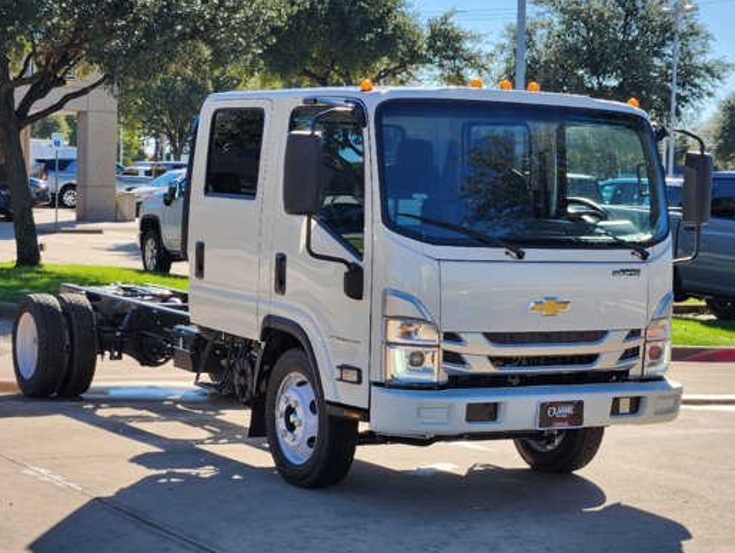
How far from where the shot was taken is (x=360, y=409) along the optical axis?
7.72m

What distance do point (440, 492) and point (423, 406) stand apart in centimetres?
128

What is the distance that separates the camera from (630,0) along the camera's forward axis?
4324 cm

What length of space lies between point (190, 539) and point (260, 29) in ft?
50.9

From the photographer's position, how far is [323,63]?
123ft

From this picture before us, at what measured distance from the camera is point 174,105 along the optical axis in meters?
71.7

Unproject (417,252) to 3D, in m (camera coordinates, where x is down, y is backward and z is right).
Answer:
(-0.13, -7.56, 0.26)

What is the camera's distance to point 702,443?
10.6 m

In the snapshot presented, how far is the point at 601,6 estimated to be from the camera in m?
42.9

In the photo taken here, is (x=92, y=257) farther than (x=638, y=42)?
No

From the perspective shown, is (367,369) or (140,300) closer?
(367,369)

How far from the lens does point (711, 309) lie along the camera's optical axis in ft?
64.5

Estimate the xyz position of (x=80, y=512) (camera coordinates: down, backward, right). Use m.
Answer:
(1.26, -7.60, -1.53)

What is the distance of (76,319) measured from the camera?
36.0ft

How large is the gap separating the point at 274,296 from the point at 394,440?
1158 mm

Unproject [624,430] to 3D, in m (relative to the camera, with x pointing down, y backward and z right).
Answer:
(1.18, -10.97, 1.97)

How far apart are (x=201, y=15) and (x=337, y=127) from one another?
1325 cm

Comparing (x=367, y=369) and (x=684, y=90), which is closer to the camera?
(x=367, y=369)

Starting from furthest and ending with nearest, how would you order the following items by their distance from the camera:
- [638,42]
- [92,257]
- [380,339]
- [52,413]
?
[638,42] → [92,257] → [52,413] → [380,339]

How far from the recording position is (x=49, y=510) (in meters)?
7.59

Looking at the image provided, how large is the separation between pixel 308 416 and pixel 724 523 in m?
2.42

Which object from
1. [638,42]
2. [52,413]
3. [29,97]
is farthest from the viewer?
[638,42]

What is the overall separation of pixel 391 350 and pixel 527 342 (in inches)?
30.6
